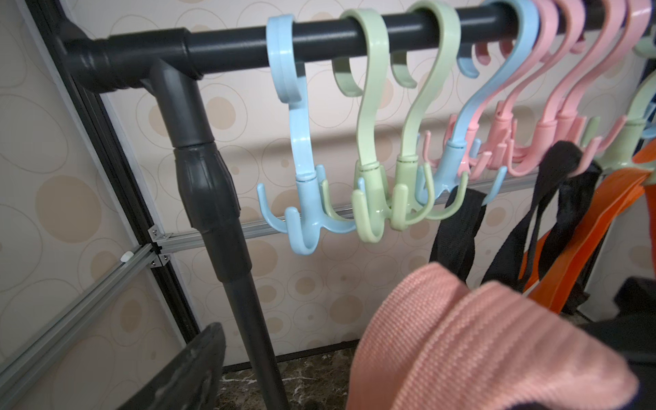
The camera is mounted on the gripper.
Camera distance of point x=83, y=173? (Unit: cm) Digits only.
40.5
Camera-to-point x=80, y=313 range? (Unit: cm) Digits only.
34.5
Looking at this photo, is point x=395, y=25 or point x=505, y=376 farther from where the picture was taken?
point x=395, y=25
